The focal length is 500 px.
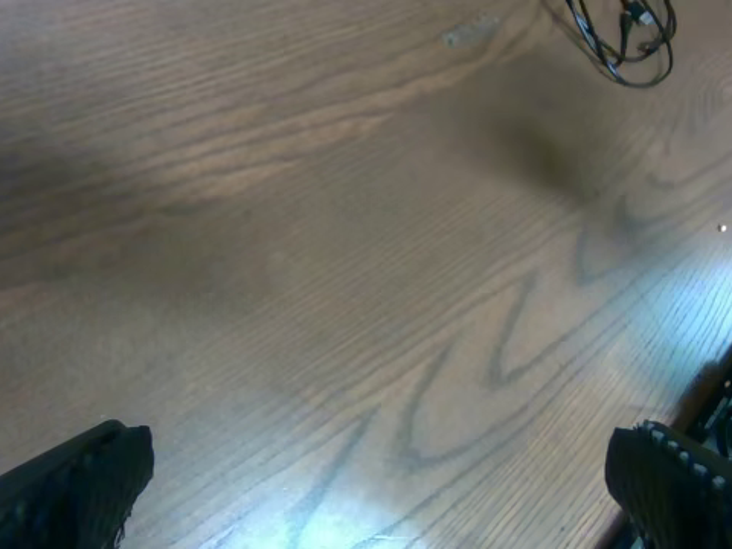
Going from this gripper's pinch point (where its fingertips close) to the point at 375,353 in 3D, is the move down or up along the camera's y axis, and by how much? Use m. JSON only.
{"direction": "down", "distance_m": 0.023}

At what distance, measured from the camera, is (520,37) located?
0.51 meters

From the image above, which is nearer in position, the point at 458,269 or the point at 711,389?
the point at 458,269

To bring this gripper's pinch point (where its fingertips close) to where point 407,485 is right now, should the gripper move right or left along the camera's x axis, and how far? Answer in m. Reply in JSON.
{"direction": "right", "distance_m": 0.026}

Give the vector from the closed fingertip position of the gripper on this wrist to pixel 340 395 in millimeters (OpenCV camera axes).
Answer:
(-20, 49, 246)

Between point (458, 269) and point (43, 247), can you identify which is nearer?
point (43, 247)

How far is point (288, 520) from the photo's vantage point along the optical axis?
308 millimetres

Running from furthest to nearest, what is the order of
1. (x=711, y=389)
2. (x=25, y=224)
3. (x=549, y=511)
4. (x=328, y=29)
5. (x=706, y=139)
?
(x=706, y=139)
(x=711, y=389)
(x=328, y=29)
(x=549, y=511)
(x=25, y=224)

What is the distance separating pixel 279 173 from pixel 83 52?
5.98 inches

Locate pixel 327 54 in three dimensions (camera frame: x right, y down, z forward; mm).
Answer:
(-32, -184, 415)

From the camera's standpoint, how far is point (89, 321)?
0.980 feet

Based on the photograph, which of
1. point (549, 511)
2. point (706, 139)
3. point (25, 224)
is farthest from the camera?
point (706, 139)

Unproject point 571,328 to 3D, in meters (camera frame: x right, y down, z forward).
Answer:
(0.181, 0.048, 0.429)

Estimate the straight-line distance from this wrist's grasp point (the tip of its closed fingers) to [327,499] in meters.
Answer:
0.25

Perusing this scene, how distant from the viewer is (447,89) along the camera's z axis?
453 mm

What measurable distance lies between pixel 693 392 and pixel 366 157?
38.3cm

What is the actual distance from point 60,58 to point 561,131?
0.43 meters

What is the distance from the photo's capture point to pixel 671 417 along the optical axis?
1.458 ft

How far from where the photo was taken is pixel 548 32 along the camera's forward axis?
20.85 inches

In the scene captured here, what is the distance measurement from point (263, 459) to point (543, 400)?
227 millimetres

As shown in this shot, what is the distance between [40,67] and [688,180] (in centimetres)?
62.4

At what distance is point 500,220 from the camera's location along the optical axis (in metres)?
0.43

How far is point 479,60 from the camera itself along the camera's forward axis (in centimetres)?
47.9

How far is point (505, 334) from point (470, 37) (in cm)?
29.5

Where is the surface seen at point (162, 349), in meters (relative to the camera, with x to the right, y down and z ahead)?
(-0.125, 0.046, 0.308)

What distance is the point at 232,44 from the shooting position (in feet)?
1.26

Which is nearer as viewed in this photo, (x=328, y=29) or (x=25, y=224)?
(x=25, y=224)
